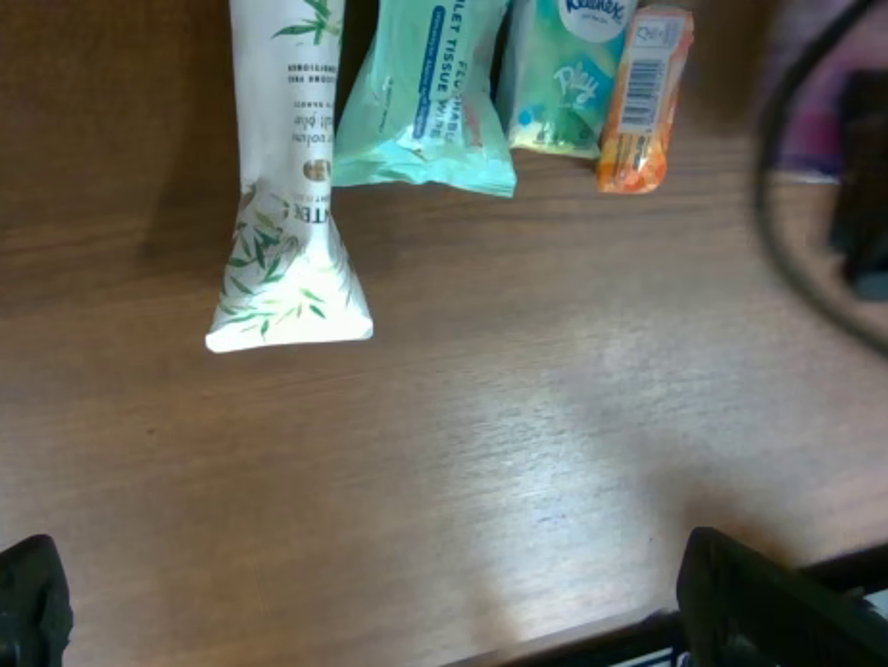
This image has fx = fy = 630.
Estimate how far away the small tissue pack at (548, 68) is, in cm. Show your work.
Actual size ~ 5.0 cm
Opposite edges: (505, 60), (616, 82)
Size in the image = sqrt((616 - 505)**2 + (82 - 60)**2) = 113 px
Distance = focal length * actual size / size in the image = 630 * 5.0 / 113 = 27.9 cm
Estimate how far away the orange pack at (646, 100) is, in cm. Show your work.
Actual size ~ 2.6 cm
Opposite edges: (614, 94), (675, 107)
Size in the image = sqrt((675 - 614)**2 + (107 - 94)**2) = 62 px
Distance = focal length * actual size / size in the image = 630 * 2.6 / 62 = 26.4 cm
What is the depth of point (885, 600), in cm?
49.6
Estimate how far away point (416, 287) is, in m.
0.322
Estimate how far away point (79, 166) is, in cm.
26.1
